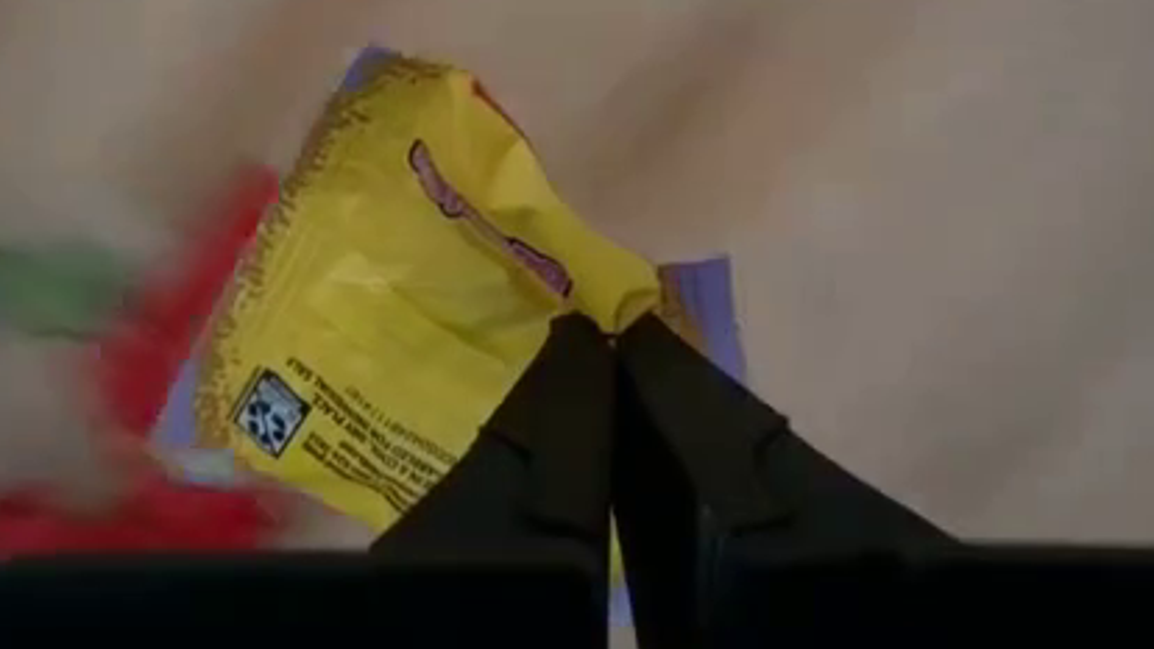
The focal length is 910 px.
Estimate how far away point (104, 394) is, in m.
0.236
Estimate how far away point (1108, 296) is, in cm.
22.8
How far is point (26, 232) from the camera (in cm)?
23.0
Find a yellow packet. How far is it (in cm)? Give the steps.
Position in the image: (419, 263)
Opposite edges: (232, 447), (534, 159)
Apparent size = √((534 - 232)² + (447 - 159)²) = 417 px
Real size ≈ 5.3 cm
Distance from the camera = focal length · real size / apparent size = 910 · 5.3 / 417 = 11.6 cm
